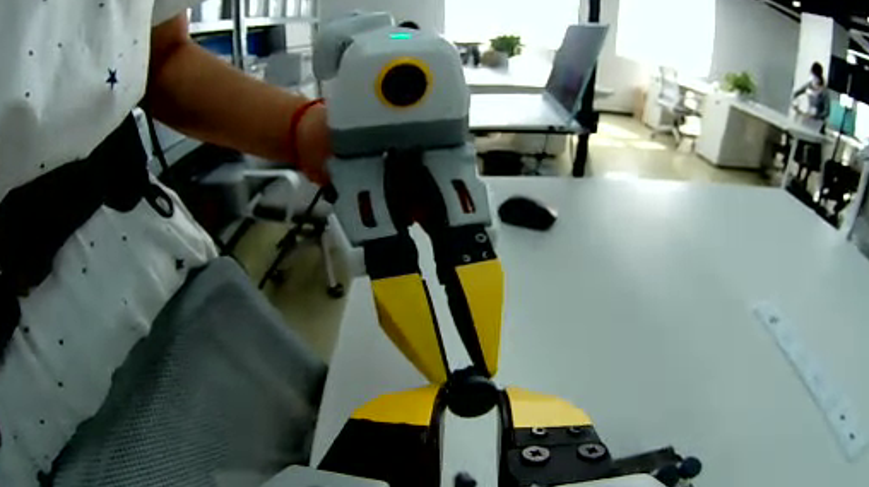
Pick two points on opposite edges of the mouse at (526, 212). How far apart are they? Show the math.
True size ≈ 9.4 cm
Opposite edges: (500, 206), (555, 220)
Apparent size = sqrt((555 - 500)^2 + (220 - 206)^2) = 57 px
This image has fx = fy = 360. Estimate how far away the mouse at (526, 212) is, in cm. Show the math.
Distance from the camera = focal length * true size / apparent size = 360 * 9.4 / 57 = 59.4 cm
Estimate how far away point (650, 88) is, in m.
4.01
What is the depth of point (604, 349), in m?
0.37
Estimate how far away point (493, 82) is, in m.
2.15
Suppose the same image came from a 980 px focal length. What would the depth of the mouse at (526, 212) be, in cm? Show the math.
Distance from the camera = focal length * true size / apparent size = 980 * 9.4 / 57 = 161.6 cm
